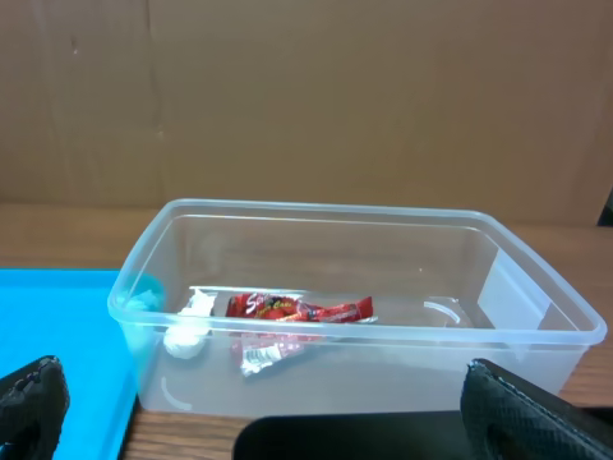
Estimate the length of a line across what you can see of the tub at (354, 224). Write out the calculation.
True span ≈ 30.9 cm
Edge pixels: (107, 304), (605, 323)
Span in the image = √((605 − 107)² + (323 − 304)²) = 498 px
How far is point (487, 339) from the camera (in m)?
0.244
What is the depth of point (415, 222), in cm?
41.1
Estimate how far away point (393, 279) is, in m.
0.434
